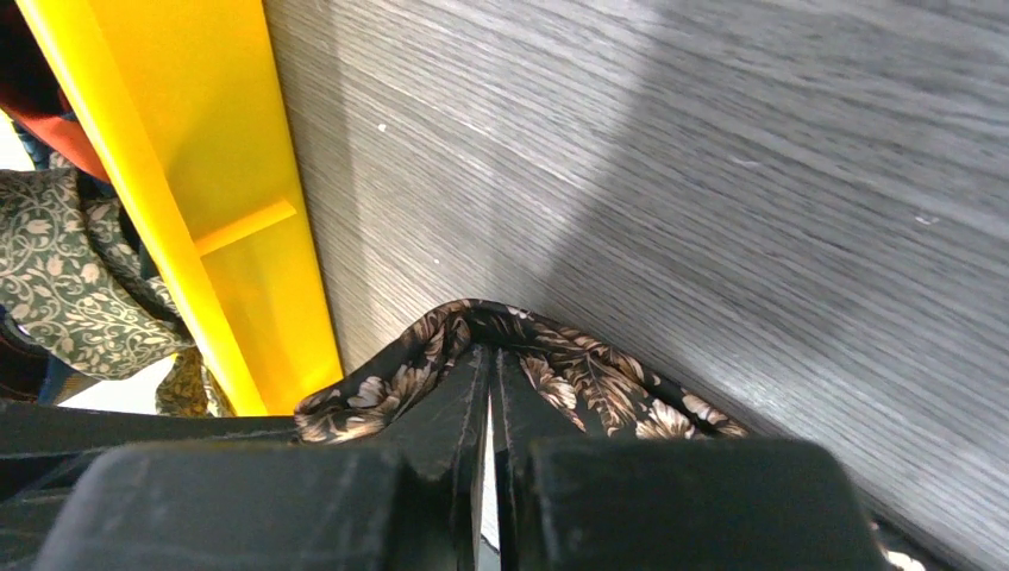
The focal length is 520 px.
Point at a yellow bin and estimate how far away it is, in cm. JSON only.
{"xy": [162, 64], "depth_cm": 14.4}
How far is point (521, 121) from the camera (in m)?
0.12
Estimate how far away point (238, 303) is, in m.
0.21
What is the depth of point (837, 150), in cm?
7.8
